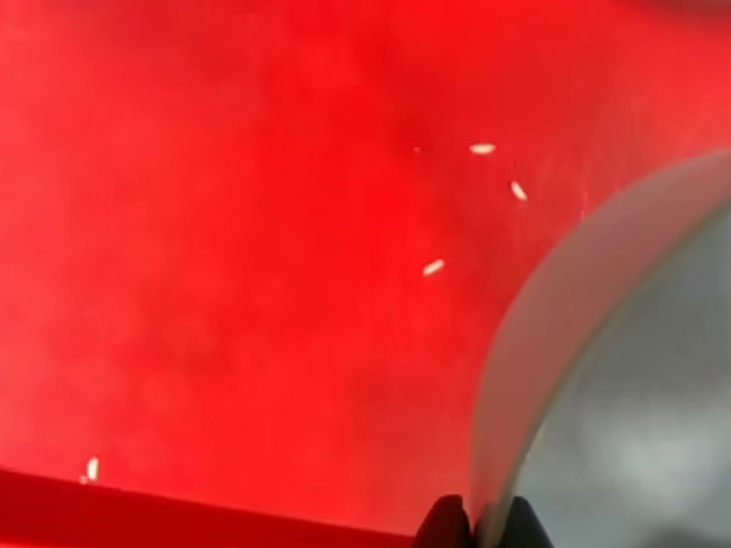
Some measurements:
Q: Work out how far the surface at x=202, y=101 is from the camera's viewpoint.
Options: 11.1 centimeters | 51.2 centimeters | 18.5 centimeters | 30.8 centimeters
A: 18.5 centimeters
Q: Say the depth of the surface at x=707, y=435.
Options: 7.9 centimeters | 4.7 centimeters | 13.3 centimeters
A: 13.3 centimeters
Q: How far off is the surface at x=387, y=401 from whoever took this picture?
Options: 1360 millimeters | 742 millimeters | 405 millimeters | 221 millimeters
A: 221 millimeters
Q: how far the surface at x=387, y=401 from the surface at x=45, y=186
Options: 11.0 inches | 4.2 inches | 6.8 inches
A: 4.2 inches
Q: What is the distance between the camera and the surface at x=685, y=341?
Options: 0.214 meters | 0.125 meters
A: 0.125 meters
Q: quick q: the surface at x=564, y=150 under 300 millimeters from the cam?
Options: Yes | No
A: Yes
